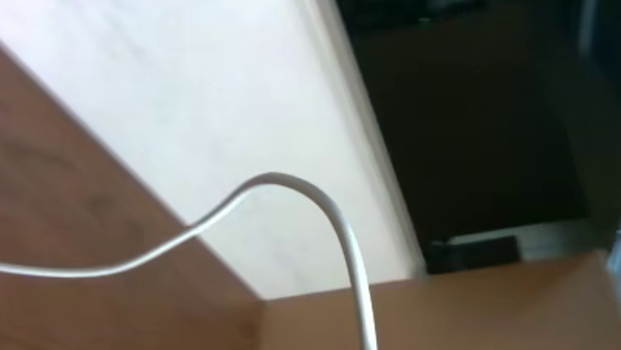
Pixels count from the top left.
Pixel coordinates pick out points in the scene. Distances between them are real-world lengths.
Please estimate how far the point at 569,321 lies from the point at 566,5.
approx. 61.1 cm
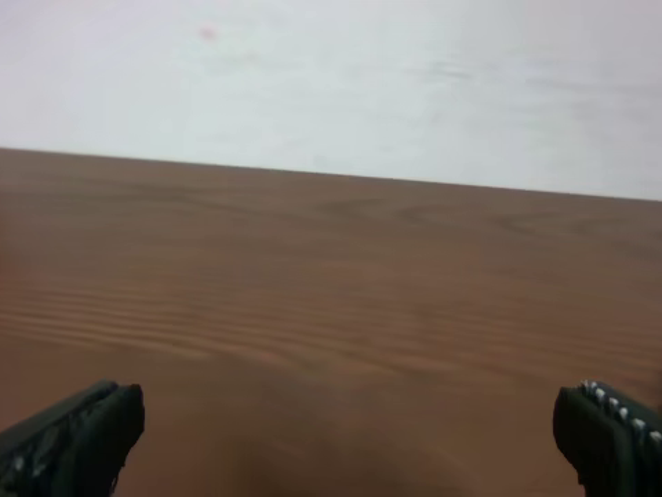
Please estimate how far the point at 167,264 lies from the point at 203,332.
approx. 10.3 cm
